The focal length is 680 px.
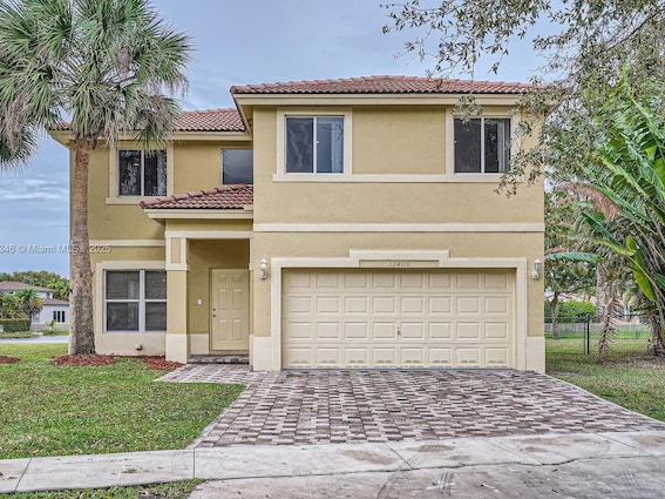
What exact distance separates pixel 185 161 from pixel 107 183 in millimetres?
2158

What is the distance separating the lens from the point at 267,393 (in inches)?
471

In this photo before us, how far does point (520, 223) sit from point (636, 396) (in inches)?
176

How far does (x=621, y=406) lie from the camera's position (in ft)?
35.2

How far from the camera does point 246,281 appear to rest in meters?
18.1

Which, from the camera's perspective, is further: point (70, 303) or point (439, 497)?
point (70, 303)

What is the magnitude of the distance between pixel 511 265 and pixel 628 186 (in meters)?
5.40

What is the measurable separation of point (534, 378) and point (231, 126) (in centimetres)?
1011

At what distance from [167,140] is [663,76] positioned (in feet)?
38.7

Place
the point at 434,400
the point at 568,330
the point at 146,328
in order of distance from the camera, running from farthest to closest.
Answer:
the point at 568,330 → the point at 146,328 → the point at 434,400

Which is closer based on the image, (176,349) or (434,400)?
(434,400)

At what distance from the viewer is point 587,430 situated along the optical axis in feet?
29.2

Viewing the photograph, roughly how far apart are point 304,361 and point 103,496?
29.3 ft

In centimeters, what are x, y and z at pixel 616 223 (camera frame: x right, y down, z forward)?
(806, -73, 1928)

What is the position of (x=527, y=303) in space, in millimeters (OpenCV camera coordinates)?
(4258, 1180, 14858)

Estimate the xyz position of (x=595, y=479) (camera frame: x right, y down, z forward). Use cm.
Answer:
(259, 226, 668)

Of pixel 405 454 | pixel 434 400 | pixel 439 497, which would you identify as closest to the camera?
pixel 439 497

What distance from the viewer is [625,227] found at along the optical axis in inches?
754

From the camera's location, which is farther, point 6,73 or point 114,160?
point 114,160

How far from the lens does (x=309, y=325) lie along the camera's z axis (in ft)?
49.4

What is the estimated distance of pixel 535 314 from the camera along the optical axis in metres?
14.9

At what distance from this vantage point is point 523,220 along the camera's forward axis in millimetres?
14882

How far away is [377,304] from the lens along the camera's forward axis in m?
15.1
